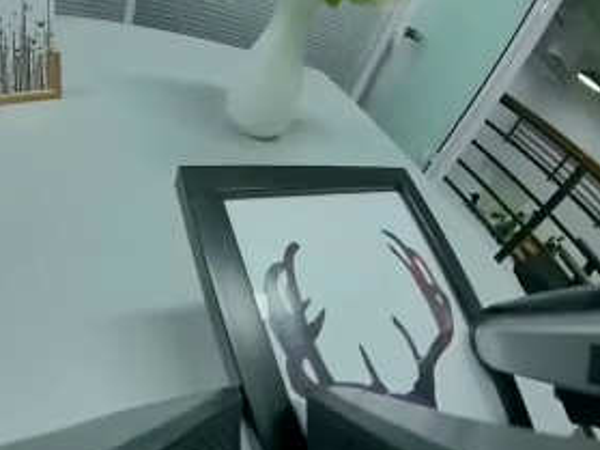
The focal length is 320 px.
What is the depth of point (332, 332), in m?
0.130
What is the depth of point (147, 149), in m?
0.338
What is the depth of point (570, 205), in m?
2.410
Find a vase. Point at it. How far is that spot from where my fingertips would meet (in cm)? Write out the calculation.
Where the fingertips would meet: at (292, 369), depth ≈ 11.0 cm
Vase: at (274, 69), depth ≈ 39.0 cm
Ahead = object depth - fingertip depth = 39.0 - 11.0 = 28.0 cm
Right of the fingertips ≈ -0.3 cm
Down from the fingertips ≈ -24.5 cm
Total distance = sqrt(ahead^2 + right^2 + down^2) = sqrt(28.0^2 + (-0.3)^2 + (-24.5)^2) = 37.2 cm
